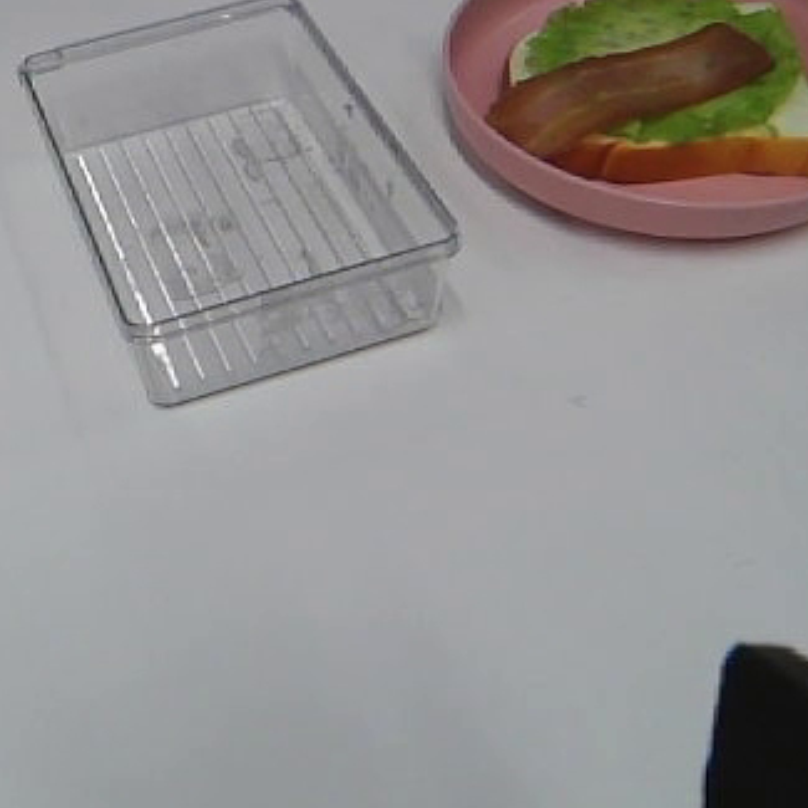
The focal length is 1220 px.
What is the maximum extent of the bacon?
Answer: The longest side of the bacon is approximately 0.120 metres.
